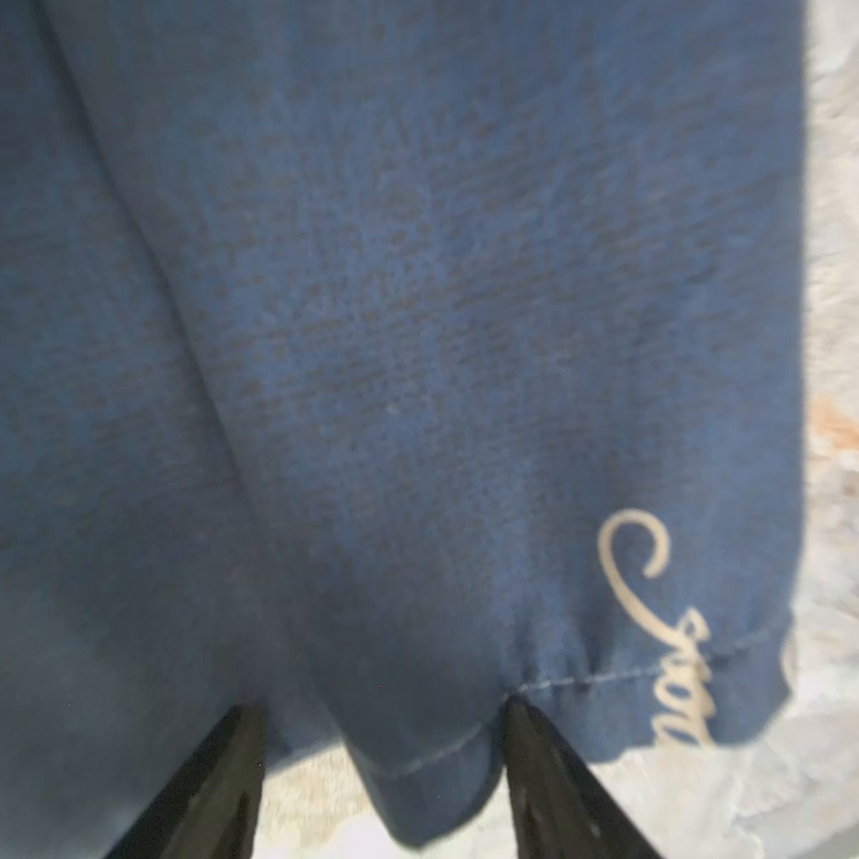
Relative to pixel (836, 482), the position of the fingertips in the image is lower.
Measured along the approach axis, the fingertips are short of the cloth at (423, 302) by 13 millimetres.
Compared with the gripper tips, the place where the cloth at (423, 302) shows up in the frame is higher.
